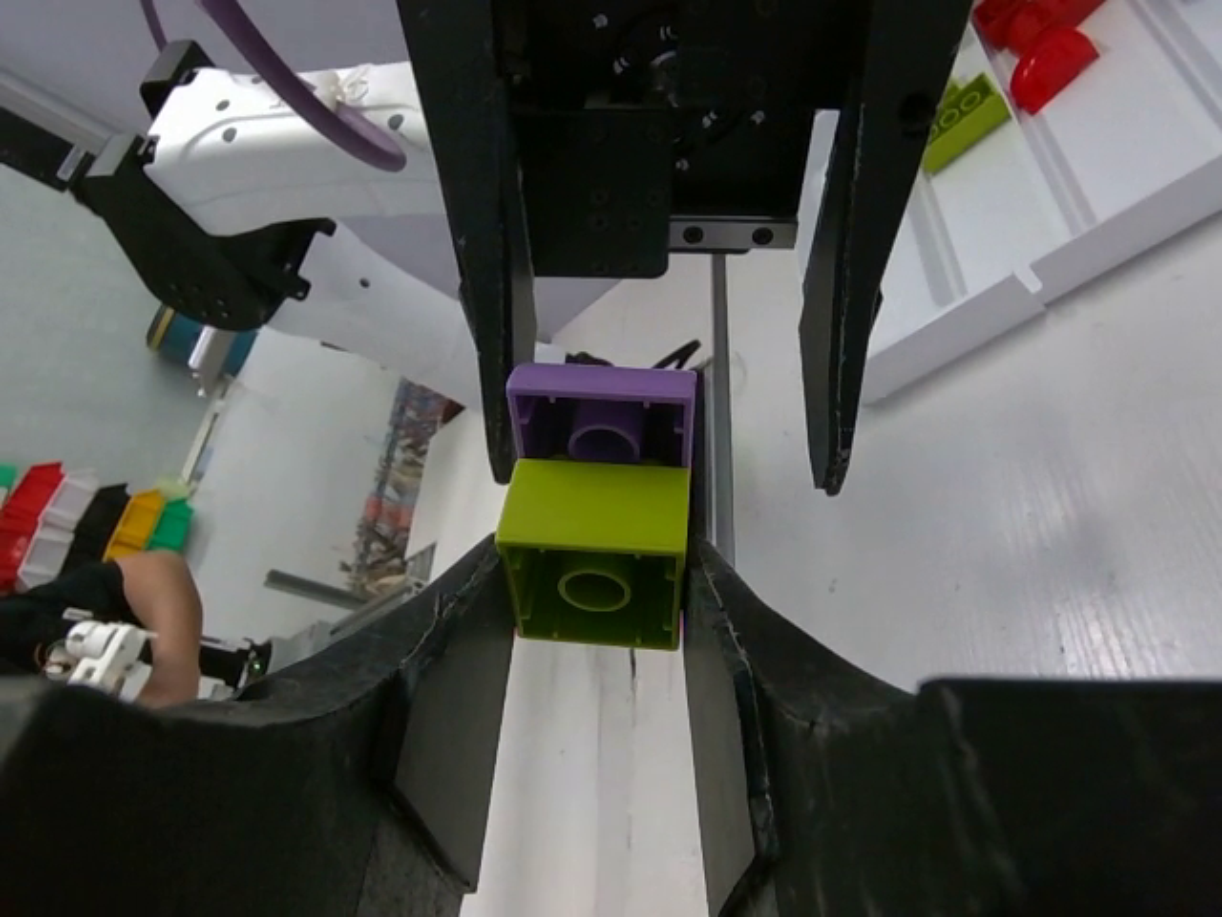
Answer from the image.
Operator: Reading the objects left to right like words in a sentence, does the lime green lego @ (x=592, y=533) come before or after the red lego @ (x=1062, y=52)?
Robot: before
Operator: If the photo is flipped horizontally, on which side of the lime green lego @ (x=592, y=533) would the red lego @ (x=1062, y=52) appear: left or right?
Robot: left
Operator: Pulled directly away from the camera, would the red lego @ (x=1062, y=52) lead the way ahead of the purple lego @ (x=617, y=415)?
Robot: yes
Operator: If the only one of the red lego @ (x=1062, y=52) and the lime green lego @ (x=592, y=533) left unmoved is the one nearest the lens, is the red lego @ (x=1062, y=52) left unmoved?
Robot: no
